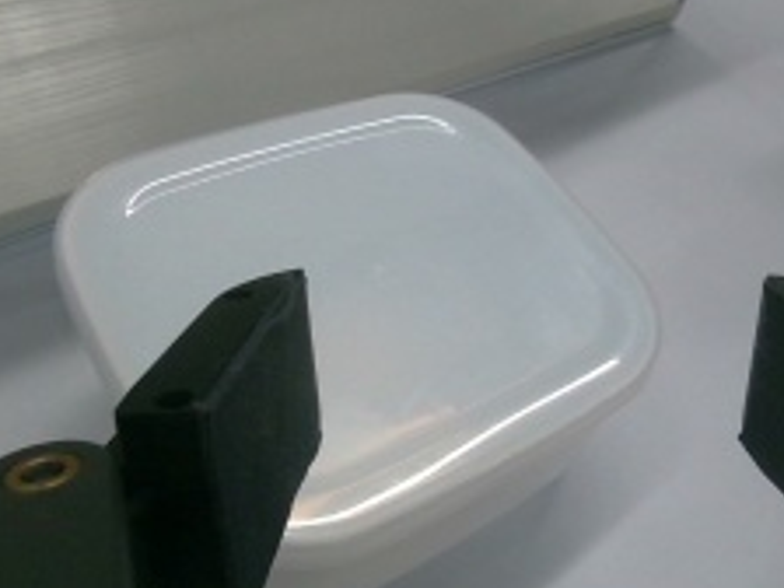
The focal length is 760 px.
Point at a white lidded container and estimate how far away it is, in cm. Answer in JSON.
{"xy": [355, 320], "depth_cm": 16.9}
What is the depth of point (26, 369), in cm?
21.2
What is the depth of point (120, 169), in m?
0.176
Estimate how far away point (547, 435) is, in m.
0.163
